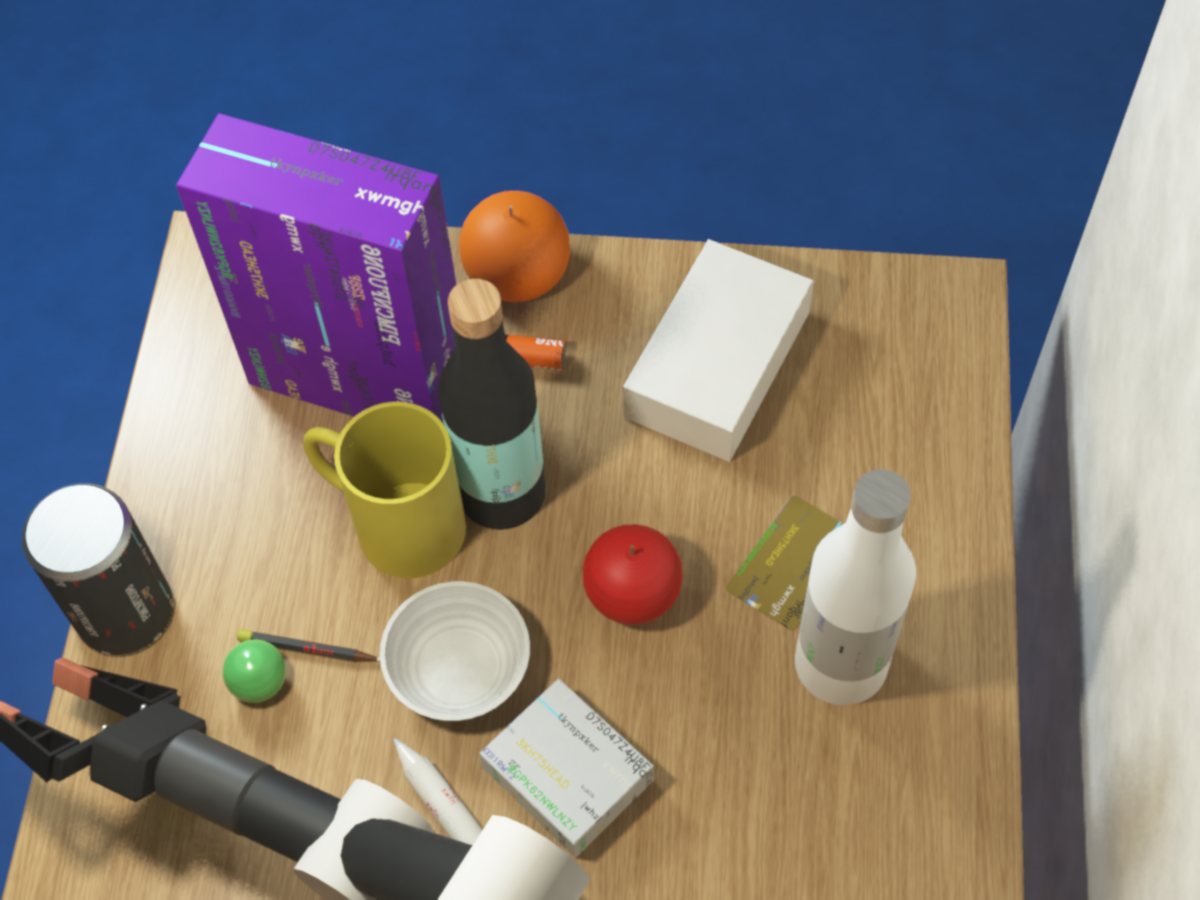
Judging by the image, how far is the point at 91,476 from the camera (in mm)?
1970

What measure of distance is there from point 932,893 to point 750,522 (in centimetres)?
27.2

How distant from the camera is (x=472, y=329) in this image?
1035 mm

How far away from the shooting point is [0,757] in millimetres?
1814

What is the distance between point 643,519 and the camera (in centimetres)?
122.4

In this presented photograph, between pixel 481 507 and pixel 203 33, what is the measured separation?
129.1 cm

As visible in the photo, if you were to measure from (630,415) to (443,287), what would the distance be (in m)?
0.17

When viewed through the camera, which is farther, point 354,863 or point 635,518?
point 635,518

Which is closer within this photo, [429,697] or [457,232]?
[429,697]

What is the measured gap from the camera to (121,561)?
3.582ft

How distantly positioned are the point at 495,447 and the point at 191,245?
1.171 ft

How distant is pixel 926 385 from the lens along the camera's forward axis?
127.1 cm

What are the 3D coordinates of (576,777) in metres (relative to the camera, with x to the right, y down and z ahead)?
(-0.014, 0.200, 1.106)

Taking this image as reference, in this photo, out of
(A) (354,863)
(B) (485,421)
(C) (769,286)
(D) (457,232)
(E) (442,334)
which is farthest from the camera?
(D) (457,232)

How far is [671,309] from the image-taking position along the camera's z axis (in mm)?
1256

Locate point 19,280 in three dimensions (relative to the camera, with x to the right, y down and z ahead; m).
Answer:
(-0.673, -0.197, 2.100)

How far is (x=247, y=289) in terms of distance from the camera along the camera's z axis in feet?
3.82
